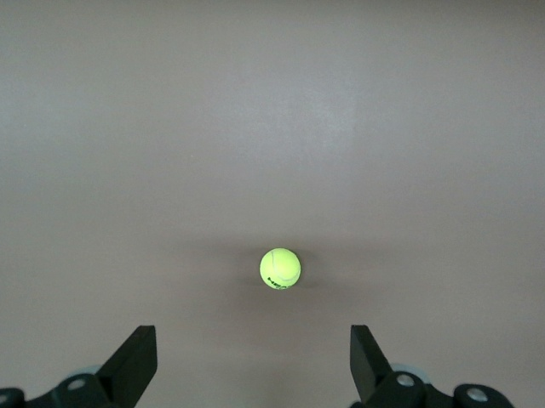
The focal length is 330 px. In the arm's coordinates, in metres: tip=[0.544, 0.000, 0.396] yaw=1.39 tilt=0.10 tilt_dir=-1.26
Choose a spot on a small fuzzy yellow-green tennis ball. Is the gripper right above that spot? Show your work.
Small fuzzy yellow-green tennis ball: at (280, 269)
Where the gripper would land: (290, 211)
Offset right in the image: about -0.013 m
Offset up in the image: about -0.078 m
Image right, in the arm's axes = (cos(yaw), sin(yaw)) = (cos(1.39), sin(1.39)) = (0.180, 0.984)
Image up, in the arm's axes = (-sin(yaw), cos(yaw)) = (-0.984, 0.180)
Move = offset right * image right + offset up * image up = -0.013 * (0.180, 0.984) + (-0.078) * (-0.984, 0.180) = (0.074, -0.027) m
Target = tip + move = (0.544, 0.000) + (0.074, -0.027) = (0.618, -0.027) m
Length of the move = sqrt(0.074^2 + (-0.027)^2) = 0.079 m
Lined up (within 0.02 m)? 0.079 >= 0.02, so no
